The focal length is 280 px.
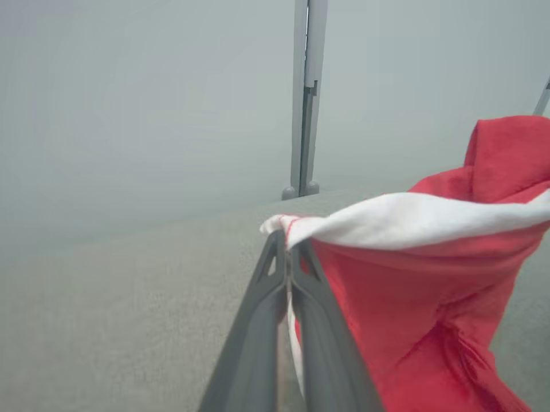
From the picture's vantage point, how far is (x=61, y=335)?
0.243m

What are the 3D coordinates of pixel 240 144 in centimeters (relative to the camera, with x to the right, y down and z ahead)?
(-7.8, -14.2, 66.4)

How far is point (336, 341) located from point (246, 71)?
621 millimetres

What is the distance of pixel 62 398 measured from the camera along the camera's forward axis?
19.5 centimetres

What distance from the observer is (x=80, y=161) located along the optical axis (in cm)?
55.2

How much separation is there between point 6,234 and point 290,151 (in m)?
0.620

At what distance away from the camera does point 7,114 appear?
476mm

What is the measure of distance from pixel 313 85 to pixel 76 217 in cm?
59.1

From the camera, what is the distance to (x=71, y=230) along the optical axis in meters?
0.601

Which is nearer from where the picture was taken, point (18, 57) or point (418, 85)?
point (18, 57)

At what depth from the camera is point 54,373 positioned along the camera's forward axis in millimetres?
212

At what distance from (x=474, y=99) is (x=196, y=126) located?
0.871 m

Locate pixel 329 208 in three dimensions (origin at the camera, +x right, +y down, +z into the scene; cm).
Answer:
(8.3, 0.3, 42.3)

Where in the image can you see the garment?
(430,285)

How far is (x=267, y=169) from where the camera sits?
722 millimetres

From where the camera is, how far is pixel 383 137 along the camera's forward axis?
0.816m

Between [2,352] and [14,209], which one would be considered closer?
[2,352]

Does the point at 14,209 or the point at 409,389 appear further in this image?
the point at 14,209
